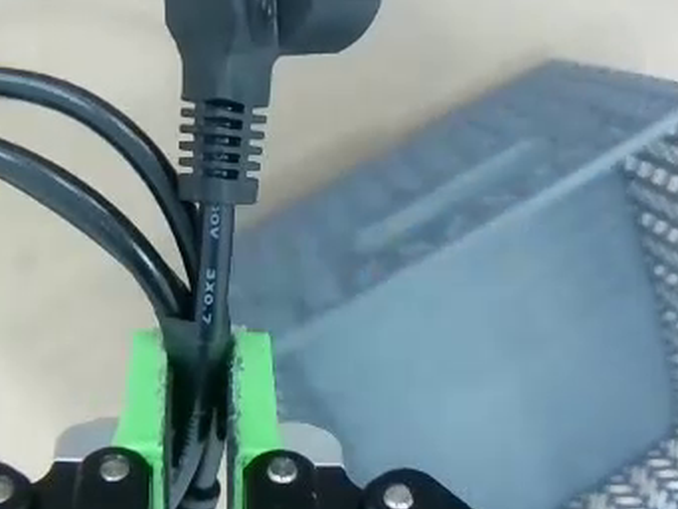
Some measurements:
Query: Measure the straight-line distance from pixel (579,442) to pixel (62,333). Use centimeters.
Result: 31.6 centimeters
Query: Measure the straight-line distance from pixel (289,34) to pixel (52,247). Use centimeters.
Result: 23.5 centimeters
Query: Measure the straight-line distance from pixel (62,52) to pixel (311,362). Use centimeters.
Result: 19.5 centimeters
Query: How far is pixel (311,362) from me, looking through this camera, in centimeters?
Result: 37.0 centimeters
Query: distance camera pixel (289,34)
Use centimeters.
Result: 12.6 centimeters
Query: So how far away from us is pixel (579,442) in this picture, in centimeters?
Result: 43.7 centimeters
